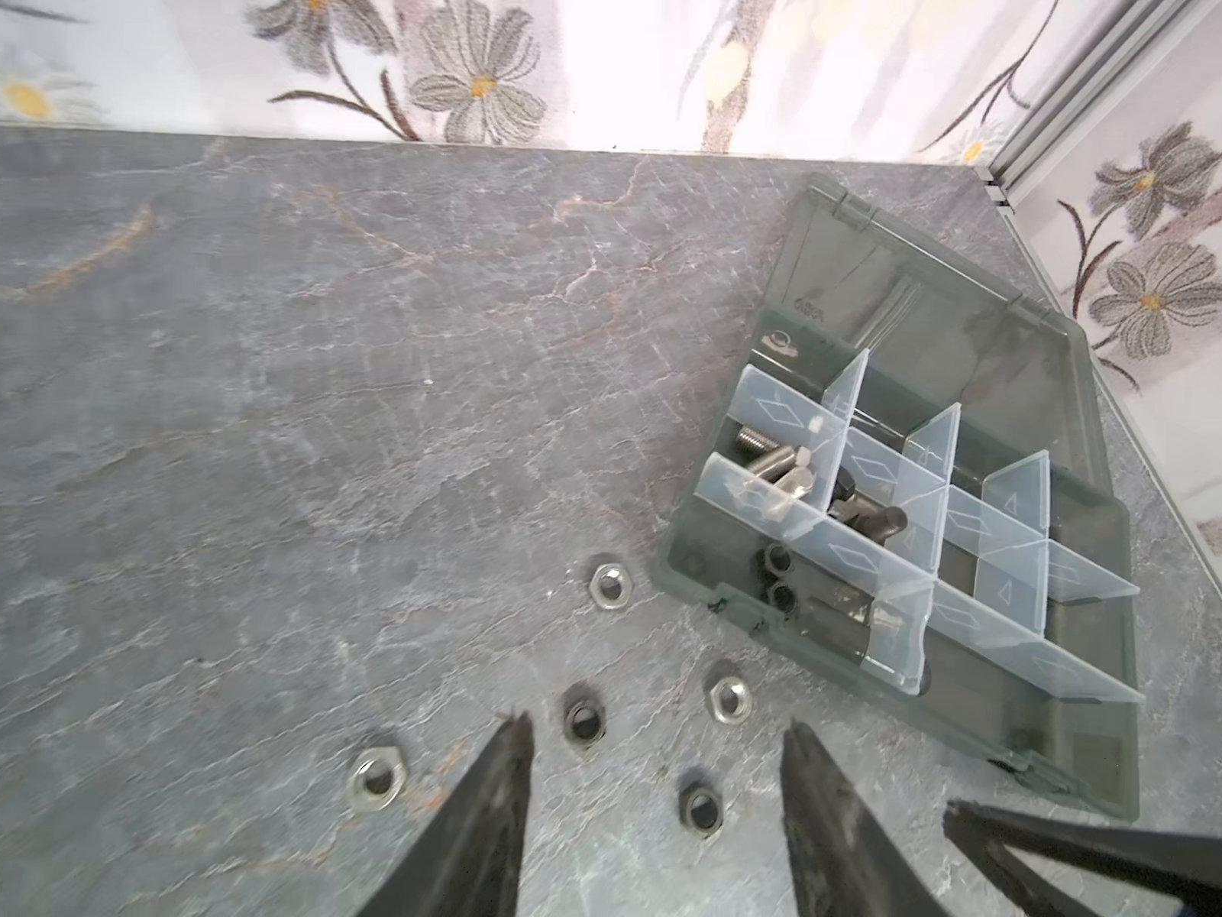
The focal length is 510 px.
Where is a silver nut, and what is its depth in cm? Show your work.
Pixel: (376, 775)
Edge pixels: (347, 779), (405, 779)
Size in pixels = 405 - 347 = 58 px
Physical size ≈ 2.6 cm
Distance from the camera = focal length * physical size / size in pixels = 510 * 2.6 / 58 = 22.9 cm
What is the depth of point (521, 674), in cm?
27.4
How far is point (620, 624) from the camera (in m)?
0.30
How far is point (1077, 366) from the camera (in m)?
0.47
